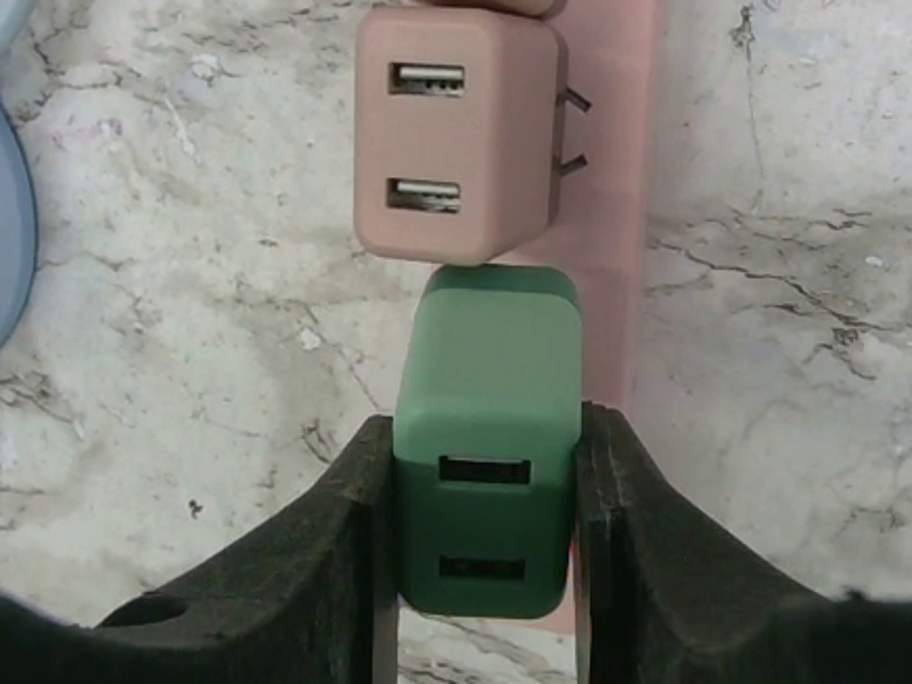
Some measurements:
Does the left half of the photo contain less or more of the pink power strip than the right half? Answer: less
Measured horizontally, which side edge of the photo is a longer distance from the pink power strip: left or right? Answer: left
